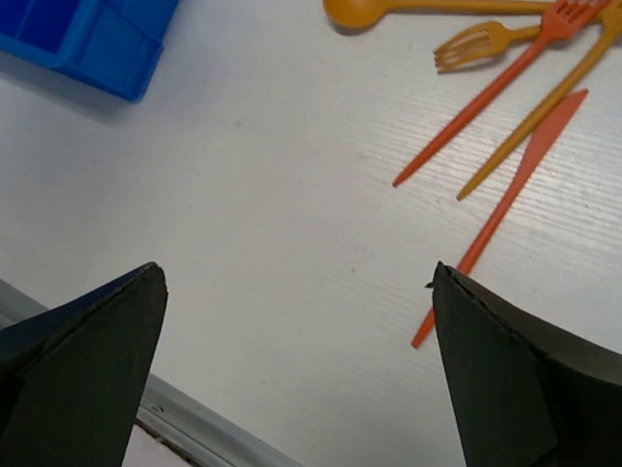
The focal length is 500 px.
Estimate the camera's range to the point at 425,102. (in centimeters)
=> 33.1 centimeters
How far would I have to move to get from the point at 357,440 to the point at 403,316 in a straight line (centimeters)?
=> 8.6 centimeters
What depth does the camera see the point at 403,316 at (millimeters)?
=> 321 millimeters
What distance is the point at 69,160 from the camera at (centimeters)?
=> 44.3 centimeters
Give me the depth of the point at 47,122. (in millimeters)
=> 459 millimeters
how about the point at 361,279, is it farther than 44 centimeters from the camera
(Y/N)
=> N
